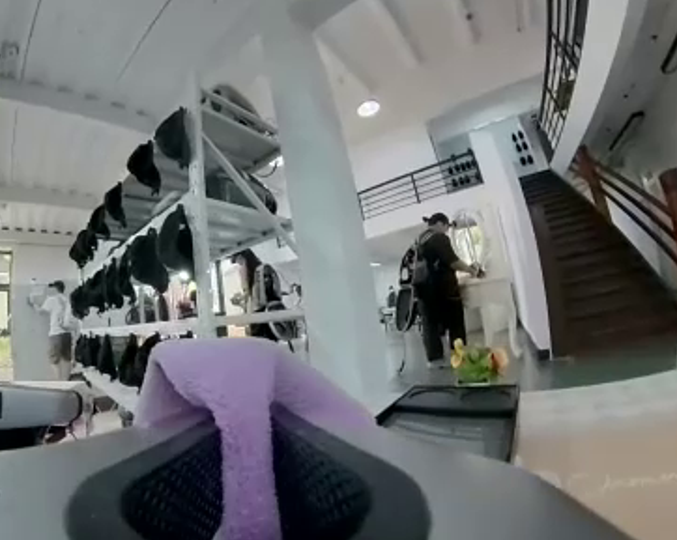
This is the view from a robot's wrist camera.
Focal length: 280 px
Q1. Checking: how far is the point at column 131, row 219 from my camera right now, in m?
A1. Roughly 1.206 m

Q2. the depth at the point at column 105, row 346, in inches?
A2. Roughly 46.4 in

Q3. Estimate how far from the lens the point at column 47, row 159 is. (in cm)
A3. Roughly 185.0 cm

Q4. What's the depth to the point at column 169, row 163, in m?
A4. Roughly 0.960 m

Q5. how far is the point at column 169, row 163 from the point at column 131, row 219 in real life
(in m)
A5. Roughly 0.502 m

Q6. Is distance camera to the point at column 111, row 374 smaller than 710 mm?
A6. No

